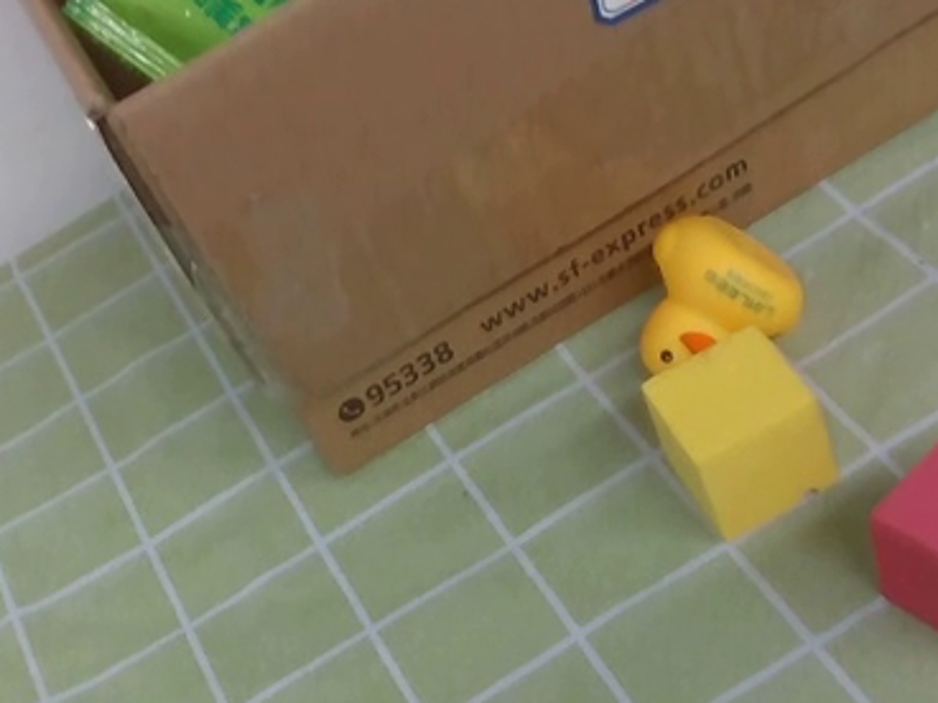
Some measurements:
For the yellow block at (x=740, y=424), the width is 4.3cm.
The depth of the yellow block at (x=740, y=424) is 41.6cm.
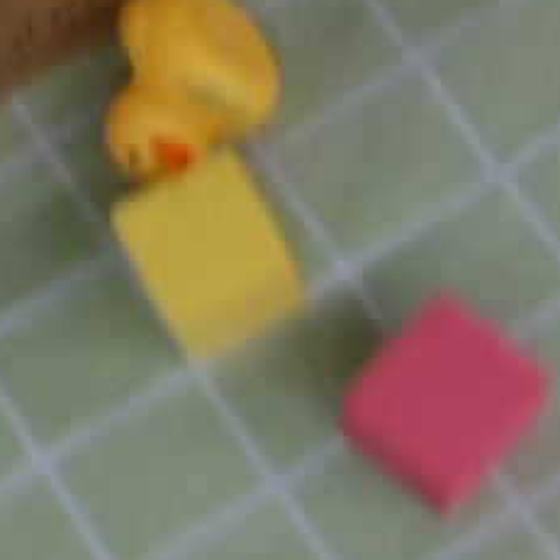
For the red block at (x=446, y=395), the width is 4.1cm.
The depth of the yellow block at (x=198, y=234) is 37.7cm.
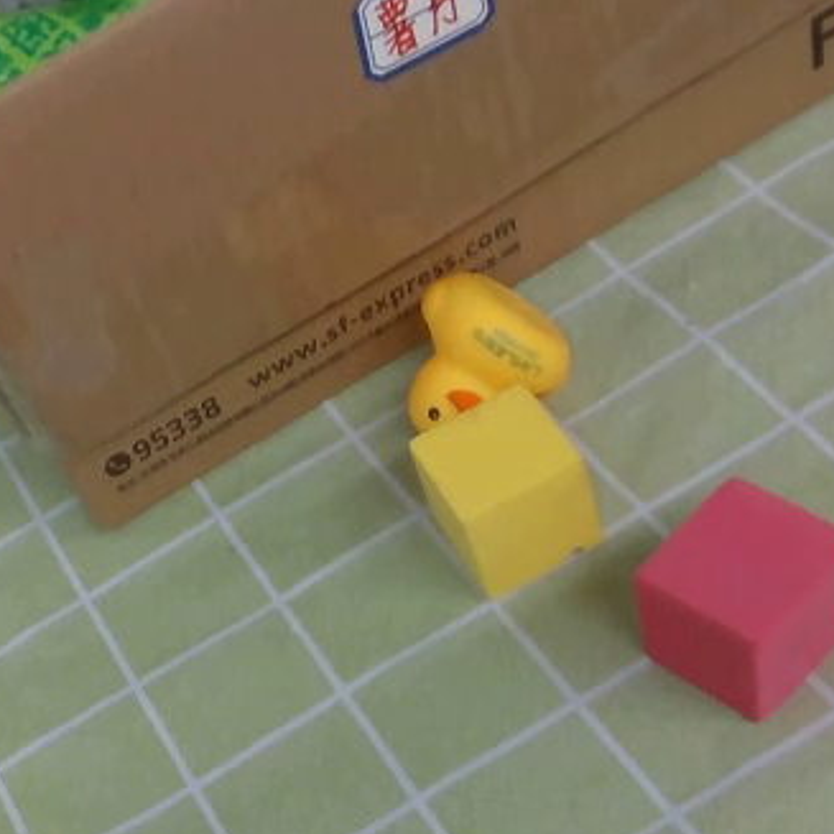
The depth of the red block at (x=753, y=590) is 37.5cm.
